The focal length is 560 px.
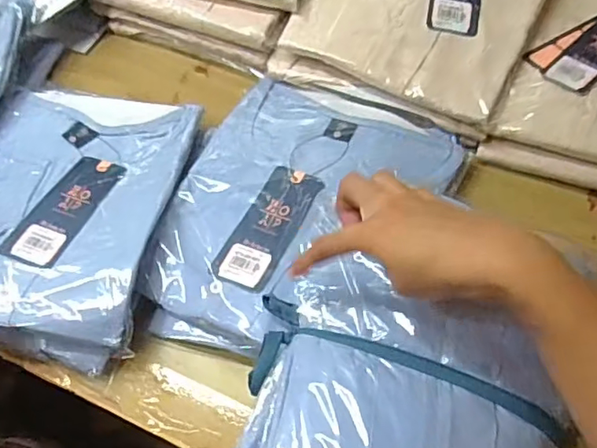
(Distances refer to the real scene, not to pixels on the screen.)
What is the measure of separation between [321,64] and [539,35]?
8.21 inches

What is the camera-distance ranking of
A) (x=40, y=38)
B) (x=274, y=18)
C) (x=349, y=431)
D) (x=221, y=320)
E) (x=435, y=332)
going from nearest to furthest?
(x=349, y=431)
(x=435, y=332)
(x=221, y=320)
(x=274, y=18)
(x=40, y=38)

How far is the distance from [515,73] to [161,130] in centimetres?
32.8

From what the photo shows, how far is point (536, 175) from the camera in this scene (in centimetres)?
52.2

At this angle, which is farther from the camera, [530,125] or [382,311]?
[530,125]

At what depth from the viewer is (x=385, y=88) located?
0.527 metres

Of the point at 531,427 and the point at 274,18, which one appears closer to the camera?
the point at 531,427

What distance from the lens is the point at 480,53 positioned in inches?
20.68

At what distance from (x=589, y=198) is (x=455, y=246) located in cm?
29.1

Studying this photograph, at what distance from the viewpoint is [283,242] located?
1.480 ft

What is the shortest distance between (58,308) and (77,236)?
63 millimetres

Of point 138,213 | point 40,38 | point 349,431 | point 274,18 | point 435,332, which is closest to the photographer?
point 349,431

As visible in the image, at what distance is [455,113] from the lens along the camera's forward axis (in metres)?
0.513

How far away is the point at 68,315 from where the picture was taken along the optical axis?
427 millimetres

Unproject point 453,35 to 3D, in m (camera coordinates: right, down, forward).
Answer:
(0.141, -0.169, 0.535)

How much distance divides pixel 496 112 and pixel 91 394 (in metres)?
0.427

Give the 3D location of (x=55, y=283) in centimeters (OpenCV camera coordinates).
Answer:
(-18.9, 4.8, 43.2)

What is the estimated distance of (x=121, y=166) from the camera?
51.0 cm

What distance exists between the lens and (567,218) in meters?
0.504

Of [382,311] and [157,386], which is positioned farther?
[157,386]

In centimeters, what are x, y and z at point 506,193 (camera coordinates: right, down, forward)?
(18.8, -2.6, 51.6)

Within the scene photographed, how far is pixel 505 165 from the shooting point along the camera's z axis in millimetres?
530

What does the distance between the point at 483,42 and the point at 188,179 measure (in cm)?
29.5
